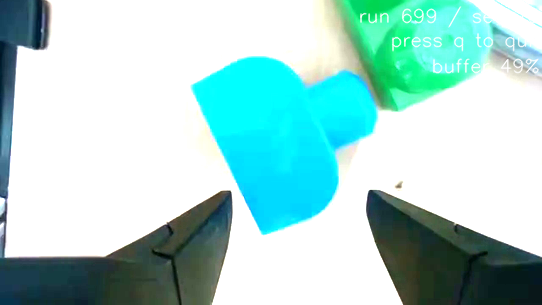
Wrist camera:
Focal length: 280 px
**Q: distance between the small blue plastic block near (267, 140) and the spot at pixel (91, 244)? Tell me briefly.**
0.138 meters or so.

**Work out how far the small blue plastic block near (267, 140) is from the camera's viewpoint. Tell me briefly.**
It's roughly 0.094 meters from the lens.

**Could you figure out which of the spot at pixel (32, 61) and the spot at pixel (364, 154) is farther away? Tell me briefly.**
The spot at pixel (32, 61) is deeper.

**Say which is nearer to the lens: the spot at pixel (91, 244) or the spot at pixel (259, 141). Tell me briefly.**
The spot at pixel (259, 141) is closer to the camera.

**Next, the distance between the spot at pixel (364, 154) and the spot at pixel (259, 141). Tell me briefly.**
They're about 0.054 meters apart.

